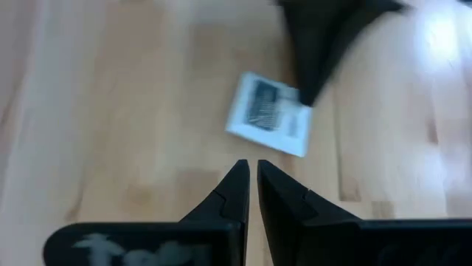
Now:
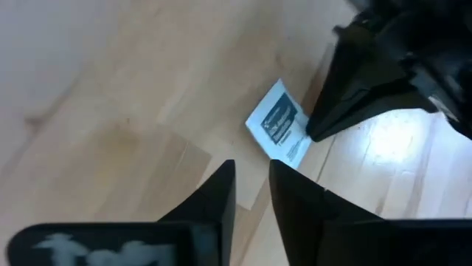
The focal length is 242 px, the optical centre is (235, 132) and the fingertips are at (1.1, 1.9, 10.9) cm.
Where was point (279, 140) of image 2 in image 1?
[272, 125]
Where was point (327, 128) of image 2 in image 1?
[315, 86]
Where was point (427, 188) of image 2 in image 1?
out of view
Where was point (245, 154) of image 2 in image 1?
[248, 154]
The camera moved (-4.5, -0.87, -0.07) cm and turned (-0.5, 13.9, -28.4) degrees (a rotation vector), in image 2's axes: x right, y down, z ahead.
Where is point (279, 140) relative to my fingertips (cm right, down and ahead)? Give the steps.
In image 1: (272, 125)
Lens distortion: small
Corrected for the turn = (272, 125) rotated by (0.5, -13.9, 28.4) degrees = (215, 127)
Disparity in x = 215 − 279 = -64 px
Pixels from centre = 215 − 235 = -20 px
Depth = (focal length × move right − pixels from centre × move ahead) ÷ disparity = (242 × (-4.5) − (-20) × (-0.07)) ÷ (-64) = (-1089 − 1.4) ÷ (-64) = -1090.4 ÷ (-64) = 17.0 cm
Right of the camera = (x − centre x) × depth ÷ focal length = (279 − 235) × 17.0 ÷ 242 = 3.1 cm
Down from the camera = (y − centre y) × depth ÷ focal length = (140 − 132) × 17.0 ÷ 242 = 0.6 cm
Offset = (right, down, depth) − fingertips = (3.1, 0.6, 17.0) − (1.1, 1.9, 10.9) = (2.0, -1.3, 6.1) cm
Would closing now pinch that exact spot? no
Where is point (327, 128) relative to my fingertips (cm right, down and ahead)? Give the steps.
In image 1: (315, 86)
Lens distortion: small
Corrected for the turn = (315, 86) rotated by (0.5, -13.9, 28.4) degrees = (268, 114)
Disparity in x = 268 − 327 = -59 px
Pixels from centre = 268 − 235 = 33 px
Depth = (focal length × move right − pixels from centre × move ahead) ÷ disparity = (242 × (-4.5) − 33 × (-0.07)) ÷ (-59) = (-1089 − (-2.31)) ÷ (-59) = -1086.69 ÷ (-59) = 18.4 cm
Right of the camera = (x − centre x) × depth ÷ focal length = (327 − 235) × 18.4 ÷ 242 = 7.0 cm
Down from the camera = (y − centre y) × depth ÷ focal length = (128 − 132) × 18.4 ÷ 242 = -0.3 cm
Offset = (right, down, depth) − fingertips = (7.0, -0.3, 18.4) − (1.1, 1.9, 10.9) = (5.9, -2.2, 7.5) cm
Would closing now pinch that exact spot? no
